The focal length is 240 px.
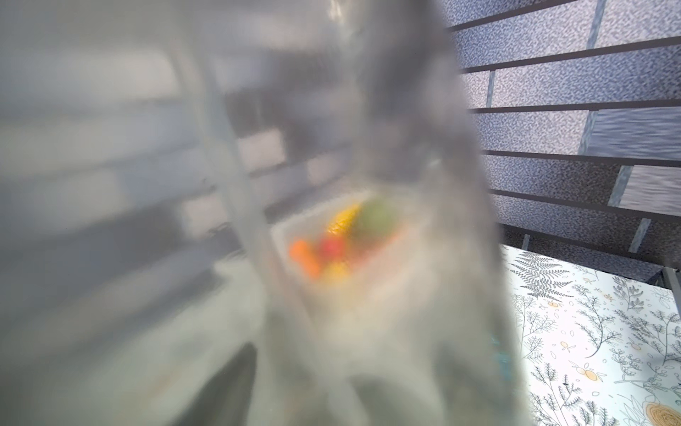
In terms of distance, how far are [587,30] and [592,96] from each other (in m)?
0.106

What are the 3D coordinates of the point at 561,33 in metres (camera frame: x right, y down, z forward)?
(0.400, -0.308, 0.439)

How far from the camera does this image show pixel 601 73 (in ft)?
1.394

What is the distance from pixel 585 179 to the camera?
488 millimetres

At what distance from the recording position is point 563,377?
315 mm

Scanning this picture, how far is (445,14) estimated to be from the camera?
55.1cm

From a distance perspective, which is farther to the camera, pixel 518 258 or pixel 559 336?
pixel 518 258

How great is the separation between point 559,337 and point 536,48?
1.619 feet

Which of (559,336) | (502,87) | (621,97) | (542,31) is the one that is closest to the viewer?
(559,336)

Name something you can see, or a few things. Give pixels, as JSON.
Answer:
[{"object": "smoky grey spray bottle", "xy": [369, 185]}]

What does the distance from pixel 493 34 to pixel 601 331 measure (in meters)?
0.544

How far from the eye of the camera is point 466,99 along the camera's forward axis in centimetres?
58.1

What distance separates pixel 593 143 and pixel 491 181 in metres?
0.189

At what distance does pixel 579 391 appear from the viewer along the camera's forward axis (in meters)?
0.299

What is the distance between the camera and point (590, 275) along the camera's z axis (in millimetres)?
457

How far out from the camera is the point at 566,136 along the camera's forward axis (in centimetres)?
48.5

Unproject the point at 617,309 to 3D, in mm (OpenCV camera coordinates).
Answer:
(446, 150, 389)

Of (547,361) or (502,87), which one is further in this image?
(502,87)
